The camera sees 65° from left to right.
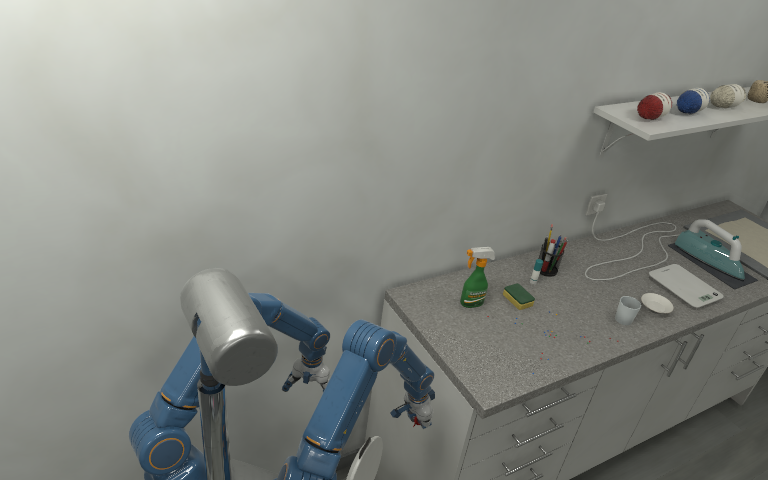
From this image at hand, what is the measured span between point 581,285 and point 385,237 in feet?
2.55

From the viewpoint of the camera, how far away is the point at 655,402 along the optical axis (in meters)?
2.37

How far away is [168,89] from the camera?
1316 mm

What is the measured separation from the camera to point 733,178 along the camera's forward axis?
2799mm

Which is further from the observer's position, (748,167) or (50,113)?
(748,167)

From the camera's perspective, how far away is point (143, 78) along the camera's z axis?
1.28 meters

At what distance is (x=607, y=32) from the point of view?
1884mm

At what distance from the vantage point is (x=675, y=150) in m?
2.43

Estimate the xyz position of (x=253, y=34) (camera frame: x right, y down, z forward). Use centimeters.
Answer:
(-29.3, -46.2, 134.3)

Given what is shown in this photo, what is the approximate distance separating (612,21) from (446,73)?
619mm

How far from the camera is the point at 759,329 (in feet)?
8.25

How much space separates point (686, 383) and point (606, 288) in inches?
25.55

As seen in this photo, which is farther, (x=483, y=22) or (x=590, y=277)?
(x=590, y=277)

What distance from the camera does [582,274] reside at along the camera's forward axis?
221.8 cm

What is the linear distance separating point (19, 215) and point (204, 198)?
40.1cm

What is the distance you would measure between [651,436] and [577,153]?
1319 mm

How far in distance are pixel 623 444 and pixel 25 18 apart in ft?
8.09

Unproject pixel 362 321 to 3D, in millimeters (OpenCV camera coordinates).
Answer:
(-49, 185, 1356)

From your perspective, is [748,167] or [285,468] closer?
[285,468]

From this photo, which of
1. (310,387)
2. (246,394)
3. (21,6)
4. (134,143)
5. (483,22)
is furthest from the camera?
(310,387)

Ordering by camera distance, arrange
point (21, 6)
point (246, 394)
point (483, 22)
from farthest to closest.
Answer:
point (246, 394) → point (483, 22) → point (21, 6)

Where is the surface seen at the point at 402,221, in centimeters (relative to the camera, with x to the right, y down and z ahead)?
(5.8, -5.8, 188.8)

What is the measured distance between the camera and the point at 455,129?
1.79 metres
